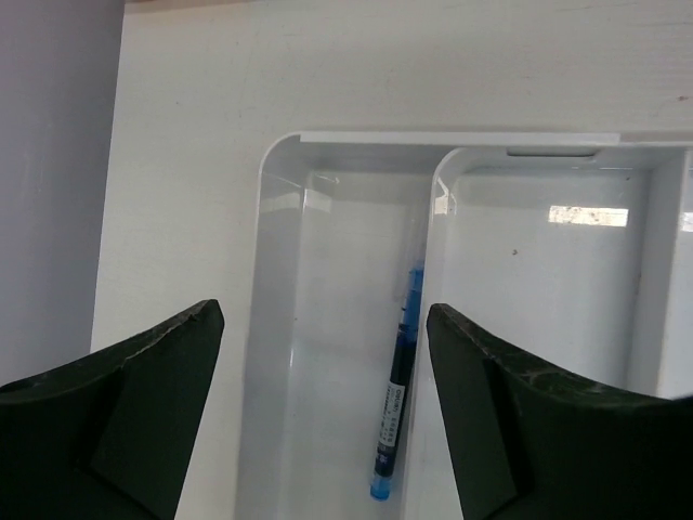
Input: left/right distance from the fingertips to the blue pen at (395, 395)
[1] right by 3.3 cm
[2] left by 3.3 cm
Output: 1
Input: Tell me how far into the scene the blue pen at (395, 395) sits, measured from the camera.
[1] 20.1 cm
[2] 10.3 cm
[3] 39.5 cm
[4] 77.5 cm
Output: 1
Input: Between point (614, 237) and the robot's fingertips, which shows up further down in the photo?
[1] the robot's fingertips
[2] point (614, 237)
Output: 1
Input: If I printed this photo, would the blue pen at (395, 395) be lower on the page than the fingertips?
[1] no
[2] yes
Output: 2
